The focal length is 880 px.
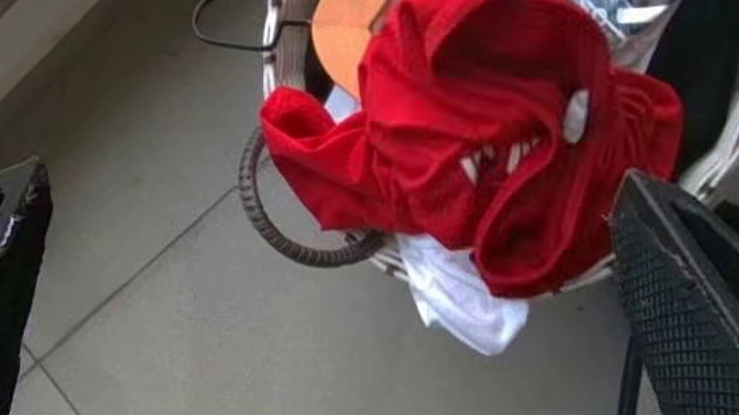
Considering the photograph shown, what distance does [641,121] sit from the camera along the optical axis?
2.024 feet

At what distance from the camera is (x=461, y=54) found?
591mm

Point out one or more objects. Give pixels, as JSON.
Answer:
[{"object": "red short-sleeved T-shirt", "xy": [488, 137]}]

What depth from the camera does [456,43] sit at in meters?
0.587

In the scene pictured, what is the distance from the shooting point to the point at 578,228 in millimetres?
582

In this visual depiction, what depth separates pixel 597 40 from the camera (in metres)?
0.587
